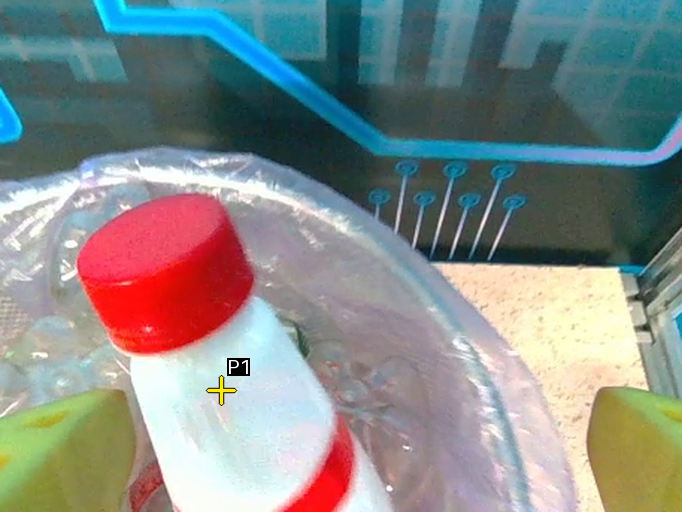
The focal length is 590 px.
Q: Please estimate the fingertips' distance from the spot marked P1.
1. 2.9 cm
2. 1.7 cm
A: 1. 2.9 cm
